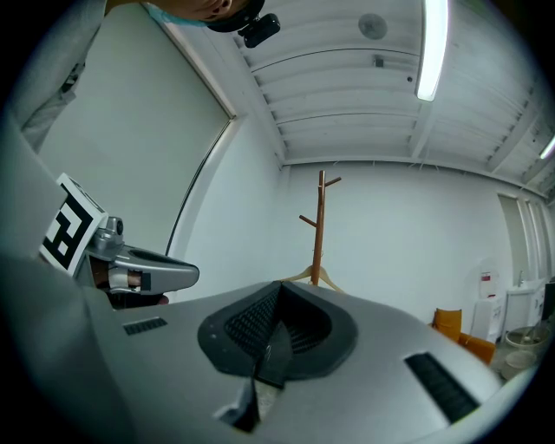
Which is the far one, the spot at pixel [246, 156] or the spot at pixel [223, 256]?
the spot at pixel [246, 156]

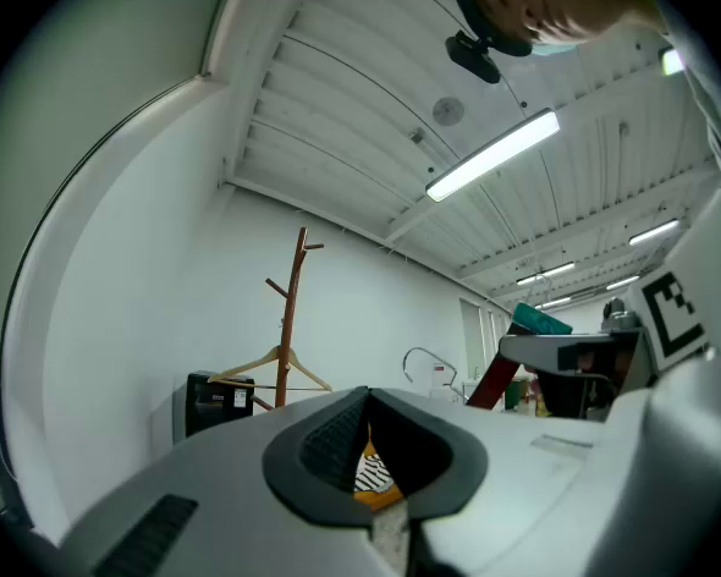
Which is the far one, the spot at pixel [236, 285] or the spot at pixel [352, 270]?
the spot at pixel [352, 270]

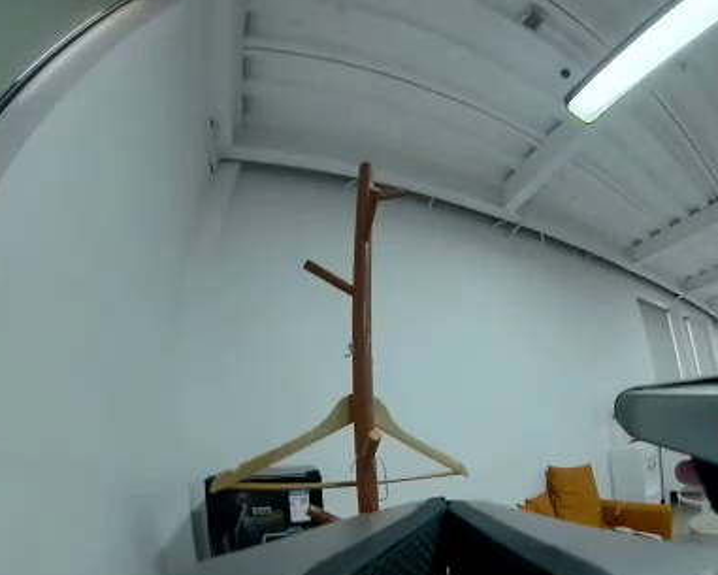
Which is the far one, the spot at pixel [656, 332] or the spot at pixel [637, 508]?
the spot at pixel [656, 332]

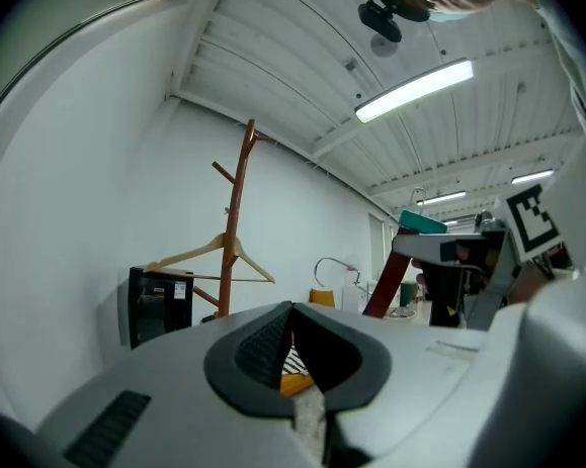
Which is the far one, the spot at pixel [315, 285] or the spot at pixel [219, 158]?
the spot at pixel [315, 285]

